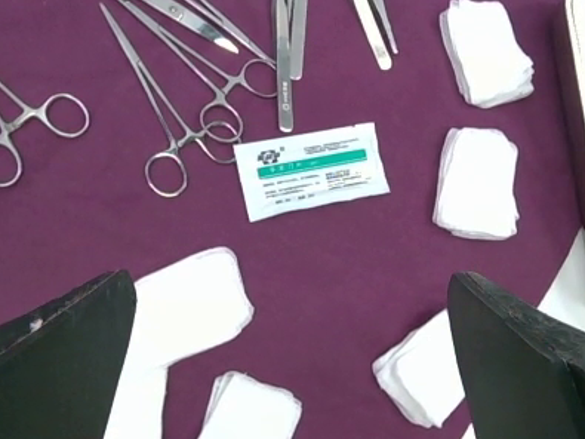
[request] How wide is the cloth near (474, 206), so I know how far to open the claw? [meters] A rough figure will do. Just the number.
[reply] 0.05
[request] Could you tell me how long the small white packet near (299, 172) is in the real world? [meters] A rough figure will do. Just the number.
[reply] 0.09
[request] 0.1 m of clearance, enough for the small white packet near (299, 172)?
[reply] Yes.
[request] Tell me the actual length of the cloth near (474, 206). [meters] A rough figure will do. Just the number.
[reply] 0.07
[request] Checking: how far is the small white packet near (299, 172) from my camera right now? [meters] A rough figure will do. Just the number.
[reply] 0.37
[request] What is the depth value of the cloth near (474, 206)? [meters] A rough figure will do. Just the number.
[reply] 0.38
